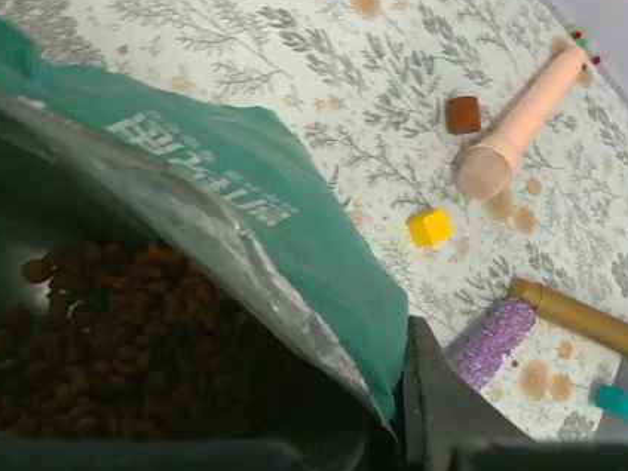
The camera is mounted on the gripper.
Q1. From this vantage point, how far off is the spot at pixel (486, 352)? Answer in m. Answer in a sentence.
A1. The spot at pixel (486, 352) sits about 0.550 meters away.

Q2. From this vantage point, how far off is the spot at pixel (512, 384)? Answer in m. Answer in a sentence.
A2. The spot at pixel (512, 384) sits about 0.601 meters away.

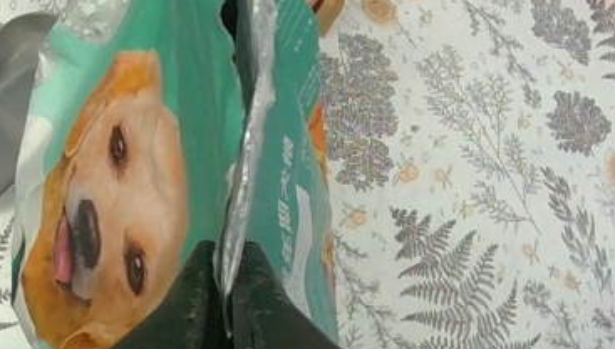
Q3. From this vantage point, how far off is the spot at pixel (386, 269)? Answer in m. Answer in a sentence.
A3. The spot at pixel (386, 269) sits about 0.534 meters away.

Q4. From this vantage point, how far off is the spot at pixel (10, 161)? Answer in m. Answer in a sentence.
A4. The spot at pixel (10, 161) sits about 0.442 meters away.

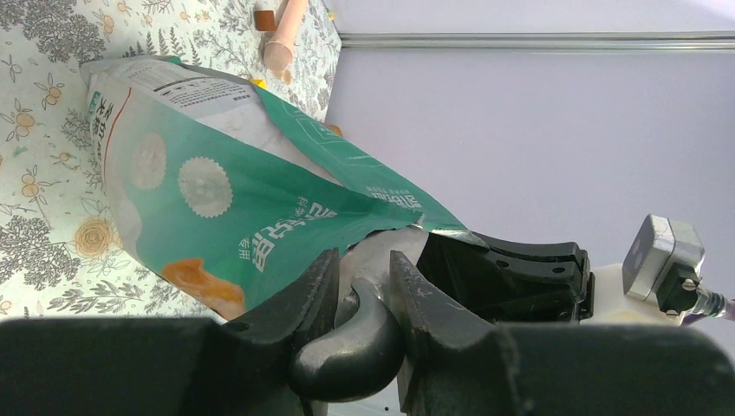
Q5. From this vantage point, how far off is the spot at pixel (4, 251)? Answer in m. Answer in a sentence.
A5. The spot at pixel (4, 251) sits about 0.317 meters away.

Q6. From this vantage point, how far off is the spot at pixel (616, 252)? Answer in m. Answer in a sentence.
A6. The spot at pixel (616, 252) sits about 0.751 meters away.

